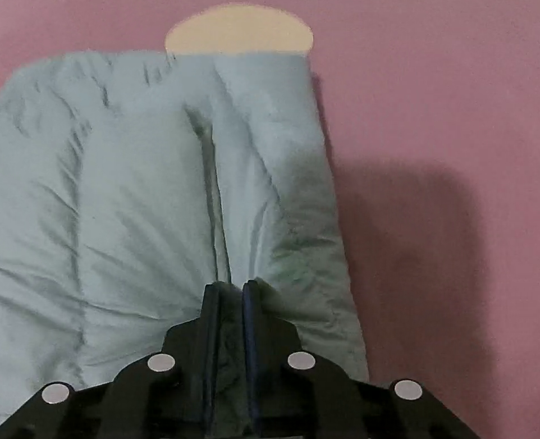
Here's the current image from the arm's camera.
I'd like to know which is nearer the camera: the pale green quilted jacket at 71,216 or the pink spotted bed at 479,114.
the pale green quilted jacket

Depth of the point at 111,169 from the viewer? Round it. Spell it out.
fifteen centimetres

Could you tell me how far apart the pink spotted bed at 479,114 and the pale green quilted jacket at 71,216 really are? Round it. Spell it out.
twenty-four centimetres

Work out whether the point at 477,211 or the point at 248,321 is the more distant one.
the point at 477,211

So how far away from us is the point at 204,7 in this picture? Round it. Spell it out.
twenty-five centimetres

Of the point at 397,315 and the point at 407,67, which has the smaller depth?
the point at 397,315

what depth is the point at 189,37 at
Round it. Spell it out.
twenty-two centimetres

